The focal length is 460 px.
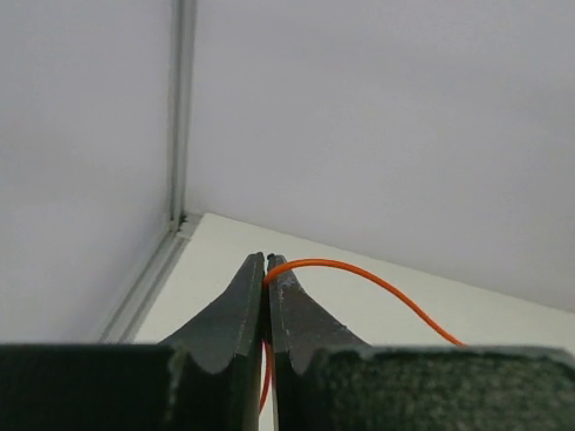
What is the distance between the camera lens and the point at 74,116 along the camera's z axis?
484 millimetres

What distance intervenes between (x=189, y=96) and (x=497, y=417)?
0.793 metres

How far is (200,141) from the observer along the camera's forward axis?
0.835 meters

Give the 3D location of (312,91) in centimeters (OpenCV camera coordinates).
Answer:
(3.9, -19.8, 73.8)

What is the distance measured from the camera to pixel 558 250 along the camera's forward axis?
2.696ft

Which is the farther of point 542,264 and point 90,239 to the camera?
point 542,264

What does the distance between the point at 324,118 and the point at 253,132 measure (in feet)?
0.424

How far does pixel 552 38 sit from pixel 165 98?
56.6 cm

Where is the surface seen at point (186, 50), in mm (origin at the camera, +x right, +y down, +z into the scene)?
(-160, -260, 717)

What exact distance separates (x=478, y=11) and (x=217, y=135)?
453 mm

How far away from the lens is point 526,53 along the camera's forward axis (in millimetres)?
643

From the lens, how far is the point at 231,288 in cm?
11.0

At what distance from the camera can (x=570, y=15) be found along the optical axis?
60.6cm

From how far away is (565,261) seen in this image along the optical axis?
0.834 metres

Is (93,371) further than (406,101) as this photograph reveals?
No

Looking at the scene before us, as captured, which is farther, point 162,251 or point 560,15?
point 162,251

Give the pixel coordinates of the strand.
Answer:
[363,273]

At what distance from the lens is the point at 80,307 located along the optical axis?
0.634 metres
